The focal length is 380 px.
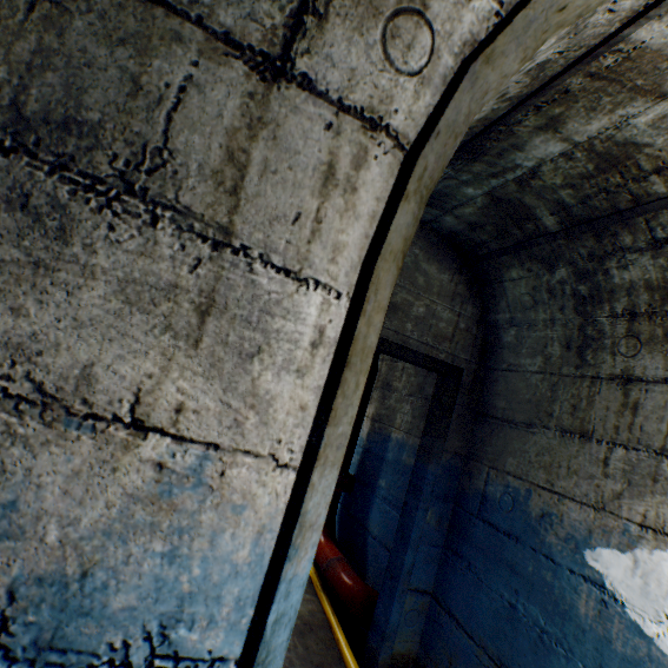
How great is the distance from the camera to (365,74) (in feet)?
2.35

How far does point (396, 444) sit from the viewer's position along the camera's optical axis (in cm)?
363

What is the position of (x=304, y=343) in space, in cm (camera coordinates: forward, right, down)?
(69, -6, 2)

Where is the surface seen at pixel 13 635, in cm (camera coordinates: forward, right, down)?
(52, -45, 43)

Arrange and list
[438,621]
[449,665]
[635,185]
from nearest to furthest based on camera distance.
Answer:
1. [635,185]
2. [449,665]
3. [438,621]

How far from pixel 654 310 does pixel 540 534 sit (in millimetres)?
1311

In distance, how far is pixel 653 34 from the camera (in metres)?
1.13

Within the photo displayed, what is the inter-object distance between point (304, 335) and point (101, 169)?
42 centimetres

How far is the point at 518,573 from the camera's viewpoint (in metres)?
2.17

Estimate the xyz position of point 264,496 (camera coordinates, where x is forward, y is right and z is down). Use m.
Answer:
(0.66, -0.12, 0.28)

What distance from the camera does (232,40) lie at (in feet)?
2.09

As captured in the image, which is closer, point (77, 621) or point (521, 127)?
point (77, 621)

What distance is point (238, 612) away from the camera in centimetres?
64

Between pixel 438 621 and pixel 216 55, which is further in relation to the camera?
pixel 438 621

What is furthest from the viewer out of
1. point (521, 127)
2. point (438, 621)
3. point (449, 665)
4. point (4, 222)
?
point (438, 621)

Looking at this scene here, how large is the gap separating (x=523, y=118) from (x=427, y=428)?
203 centimetres

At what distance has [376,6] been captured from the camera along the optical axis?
2.30ft

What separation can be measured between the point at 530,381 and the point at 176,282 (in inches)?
97.2

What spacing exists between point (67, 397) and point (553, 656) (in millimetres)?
2459

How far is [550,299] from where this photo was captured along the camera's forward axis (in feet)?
7.86

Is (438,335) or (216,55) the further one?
(438,335)

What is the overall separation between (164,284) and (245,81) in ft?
1.26

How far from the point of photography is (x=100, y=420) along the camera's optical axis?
1.86 ft
